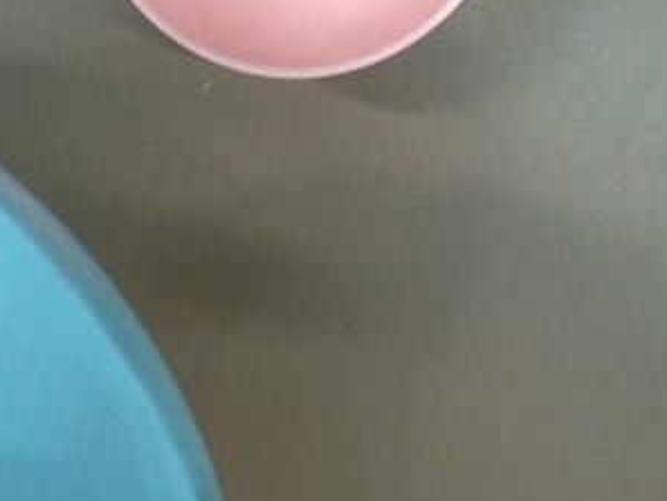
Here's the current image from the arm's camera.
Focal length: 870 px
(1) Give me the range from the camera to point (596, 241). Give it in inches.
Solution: approx. 13 in
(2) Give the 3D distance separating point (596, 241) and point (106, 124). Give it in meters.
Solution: approx. 0.19 m
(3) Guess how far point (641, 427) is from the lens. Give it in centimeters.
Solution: approx. 34 cm
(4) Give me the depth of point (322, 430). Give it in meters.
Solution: approx. 0.36 m
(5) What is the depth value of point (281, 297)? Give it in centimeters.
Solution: approx. 35 cm
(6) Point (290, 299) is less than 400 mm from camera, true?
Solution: yes
